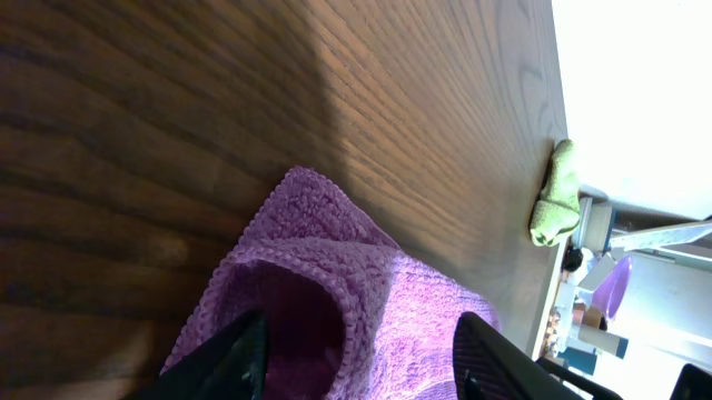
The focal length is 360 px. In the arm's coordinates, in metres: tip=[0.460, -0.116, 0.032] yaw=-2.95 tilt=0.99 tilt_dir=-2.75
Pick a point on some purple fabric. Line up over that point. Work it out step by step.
Purple fabric: at (305, 231)
Going straight down, the gripper lands at: (275, 293)
Offset right in the picture ≈ 0.019 m
Offset up in the picture ≈ 0.014 m
Picture right, in the arm's axes = (cos(yaw), sin(yaw)) = (cos(-2.95), sin(-2.95)) = (-0.982, -0.190)
Picture up, in the arm's axes = (-sin(yaw), cos(yaw)) = (0.190, -0.982)
Move = offset right × picture right + offset up × picture up = 0.019 × (-0.982, -0.190) + 0.014 × (0.190, -0.982) = (-0.016, -0.017) m
New position = tip + move = (0.460, -0.116) + (-0.016, -0.017) = (0.444, -0.133) m
Length of the move = √((-0.016)² + (-0.017)²) = 0.023 m
Lined up before the move (within 0.02 m)? 0.023 ≥ 0.02, so no
